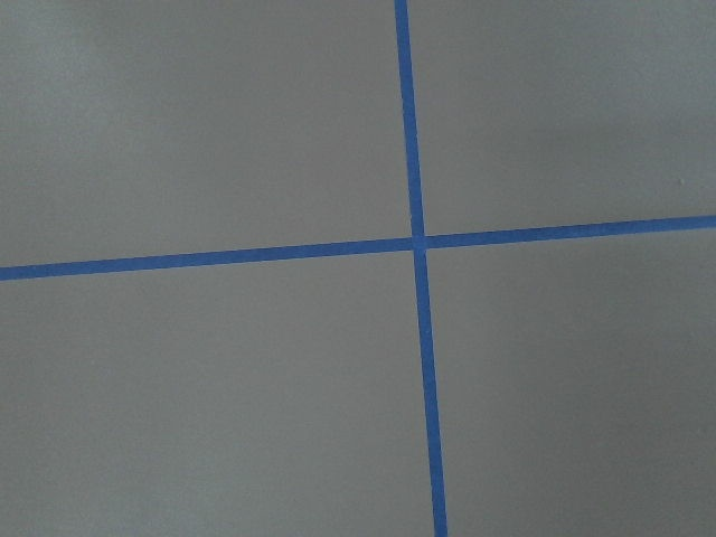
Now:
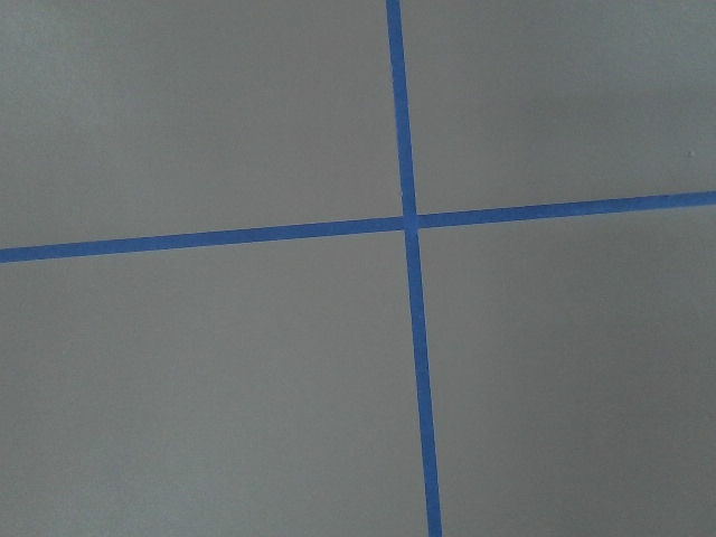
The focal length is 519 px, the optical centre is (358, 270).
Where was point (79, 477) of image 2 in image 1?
[105, 480]
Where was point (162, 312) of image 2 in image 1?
[186, 325]
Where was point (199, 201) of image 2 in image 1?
[223, 222]
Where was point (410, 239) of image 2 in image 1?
[418, 259]
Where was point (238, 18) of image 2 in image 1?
[262, 55]
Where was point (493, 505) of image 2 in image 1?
[497, 512]
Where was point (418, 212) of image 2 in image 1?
[426, 233]
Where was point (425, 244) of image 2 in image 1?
[433, 263]
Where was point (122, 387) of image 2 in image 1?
[147, 395]
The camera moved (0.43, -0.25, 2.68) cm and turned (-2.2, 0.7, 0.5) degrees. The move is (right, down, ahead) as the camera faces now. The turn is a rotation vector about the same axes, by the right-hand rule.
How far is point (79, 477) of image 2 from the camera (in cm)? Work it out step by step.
Match in image 1: (105, 480)
Lens distortion: small
With the camera's turn undone = (105, 480) rotated by (2.2, -0.7, -0.5) degrees = (103, 461)
Disparity in x = 103 - 79 = 24 px
Pixels from centre = 103 - 358 = -255 px
Depth = (focal length * move right - pixels from centre * move ahead) / disparity = (519 * 0.43 - (-255) * 2.68) / 24 = (223.17 - (-683.4)) / 24 = 906.57 / 24 = 37.8 cm
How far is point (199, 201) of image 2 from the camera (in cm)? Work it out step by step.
Match in image 1: (223, 222)
Lens distortion: small
With the camera's turn undone = (223, 222) rotated by (2.2, -0.7, -0.5) degrees = (215, 203)
Disparity in x = 215 - 199 = 16 px
Pixels from centre = 215 - 358 = -143 px
Depth = (focal length * move right - pixels from centre * move ahead) / disparity = (519 * 0.43 - (-143) * 2.68) / 16 = (223.17 - (-383.24)) / 16 = 606.41 / 16 = 37.9 cm
